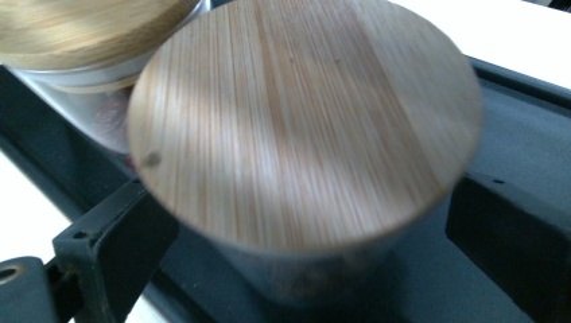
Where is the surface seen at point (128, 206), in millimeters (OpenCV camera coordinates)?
(-37, 11, 69)

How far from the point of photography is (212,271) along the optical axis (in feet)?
0.41

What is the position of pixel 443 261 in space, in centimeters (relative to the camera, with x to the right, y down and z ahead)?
(6.6, 4.2, 12.0)

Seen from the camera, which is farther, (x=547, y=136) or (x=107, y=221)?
(x=547, y=136)

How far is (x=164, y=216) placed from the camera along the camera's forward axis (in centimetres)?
8.4

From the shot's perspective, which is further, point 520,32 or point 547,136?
point 520,32

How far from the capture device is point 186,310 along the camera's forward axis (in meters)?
0.11

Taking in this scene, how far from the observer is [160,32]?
0.07 m

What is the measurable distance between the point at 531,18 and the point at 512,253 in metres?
0.24

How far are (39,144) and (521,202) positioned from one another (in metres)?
0.22

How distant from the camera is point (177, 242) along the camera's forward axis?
0.13 meters

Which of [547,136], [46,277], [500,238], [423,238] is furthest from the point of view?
[547,136]

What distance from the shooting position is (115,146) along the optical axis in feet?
0.38

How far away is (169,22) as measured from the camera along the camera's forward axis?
7.5 cm

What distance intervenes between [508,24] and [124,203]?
0.28m

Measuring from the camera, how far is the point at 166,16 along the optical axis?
7.4 centimetres

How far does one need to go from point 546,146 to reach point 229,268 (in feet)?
0.54
